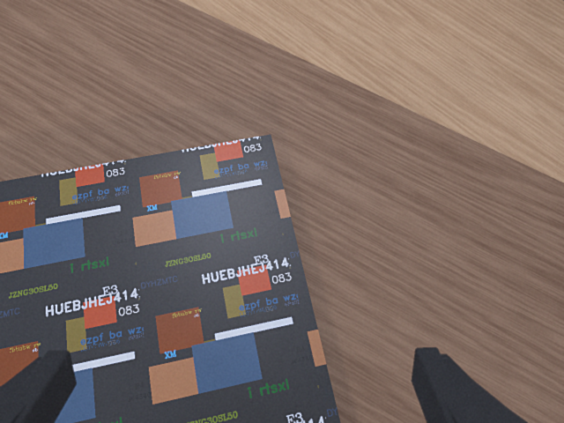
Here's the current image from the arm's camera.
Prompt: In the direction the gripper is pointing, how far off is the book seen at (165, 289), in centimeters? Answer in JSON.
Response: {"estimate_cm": 10.1}

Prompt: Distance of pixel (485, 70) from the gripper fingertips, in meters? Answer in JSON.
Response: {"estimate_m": 0.275}

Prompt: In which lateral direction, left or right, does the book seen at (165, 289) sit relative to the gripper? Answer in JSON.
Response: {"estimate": "left"}

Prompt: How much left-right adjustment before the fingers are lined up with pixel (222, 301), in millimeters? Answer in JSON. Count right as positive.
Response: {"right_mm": -19}

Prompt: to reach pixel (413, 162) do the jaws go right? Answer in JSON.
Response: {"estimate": true}

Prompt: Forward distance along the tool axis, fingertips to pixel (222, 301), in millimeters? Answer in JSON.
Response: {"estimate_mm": 97}

